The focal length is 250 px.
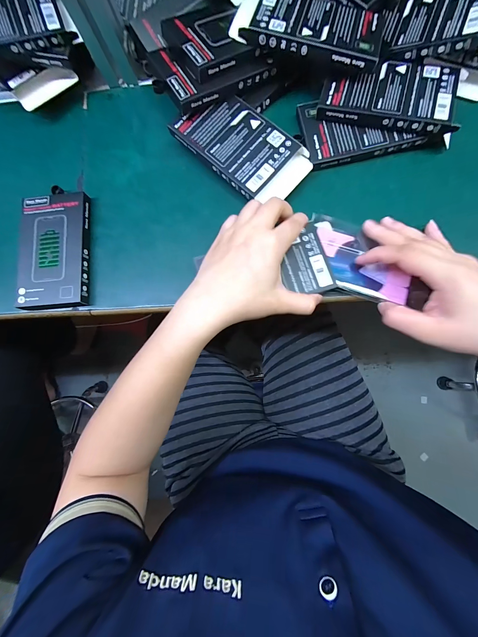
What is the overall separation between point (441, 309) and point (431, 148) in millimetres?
196

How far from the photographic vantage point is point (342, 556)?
0.184 metres

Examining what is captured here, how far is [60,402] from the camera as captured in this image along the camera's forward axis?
0.929 m

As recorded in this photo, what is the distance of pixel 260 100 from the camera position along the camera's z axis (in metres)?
0.297

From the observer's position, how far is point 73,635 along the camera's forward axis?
149mm

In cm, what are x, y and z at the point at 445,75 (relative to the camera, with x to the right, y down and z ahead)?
(21.7, -25.5, 26.1)

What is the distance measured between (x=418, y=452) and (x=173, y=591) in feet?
3.264

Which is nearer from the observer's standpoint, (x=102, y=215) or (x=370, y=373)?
(x=102, y=215)

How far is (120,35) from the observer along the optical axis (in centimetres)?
28.3

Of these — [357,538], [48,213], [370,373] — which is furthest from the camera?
[370,373]

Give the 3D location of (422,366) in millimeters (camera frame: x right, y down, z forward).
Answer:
(633, 164, 859)

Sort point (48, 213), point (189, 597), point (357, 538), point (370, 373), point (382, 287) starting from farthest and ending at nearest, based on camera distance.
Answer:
point (370, 373) > point (48, 213) > point (382, 287) > point (357, 538) > point (189, 597)

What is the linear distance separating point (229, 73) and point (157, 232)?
0.603ft

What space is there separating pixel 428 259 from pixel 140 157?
0.335m

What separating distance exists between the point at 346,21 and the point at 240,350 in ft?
2.606

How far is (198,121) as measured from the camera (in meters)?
0.280

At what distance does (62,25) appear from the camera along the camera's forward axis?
10.89 inches

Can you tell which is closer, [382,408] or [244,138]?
[244,138]

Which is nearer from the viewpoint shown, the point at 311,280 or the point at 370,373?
the point at 311,280

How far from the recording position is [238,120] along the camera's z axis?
276 millimetres

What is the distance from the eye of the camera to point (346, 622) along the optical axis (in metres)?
0.150

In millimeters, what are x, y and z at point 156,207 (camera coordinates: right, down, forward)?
(-100, -134, 301)

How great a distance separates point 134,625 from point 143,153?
43.1 centimetres
